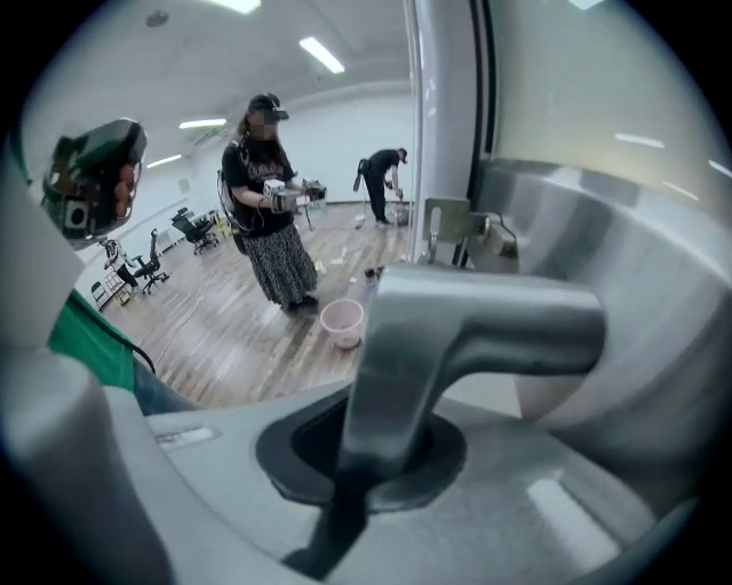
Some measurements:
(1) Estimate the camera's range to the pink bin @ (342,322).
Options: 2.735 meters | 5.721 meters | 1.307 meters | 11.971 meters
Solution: 1.307 meters
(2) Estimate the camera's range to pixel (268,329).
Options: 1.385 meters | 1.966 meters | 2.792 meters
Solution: 1.385 meters
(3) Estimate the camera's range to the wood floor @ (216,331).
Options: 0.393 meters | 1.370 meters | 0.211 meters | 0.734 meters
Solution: 1.370 meters
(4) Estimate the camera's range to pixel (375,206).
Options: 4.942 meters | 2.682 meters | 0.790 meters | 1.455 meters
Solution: 2.682 meters
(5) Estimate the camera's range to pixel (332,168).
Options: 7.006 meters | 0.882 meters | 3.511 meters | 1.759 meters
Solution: 3.511 meters
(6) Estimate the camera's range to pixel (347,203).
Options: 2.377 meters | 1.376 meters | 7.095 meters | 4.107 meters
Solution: 4.107 meters
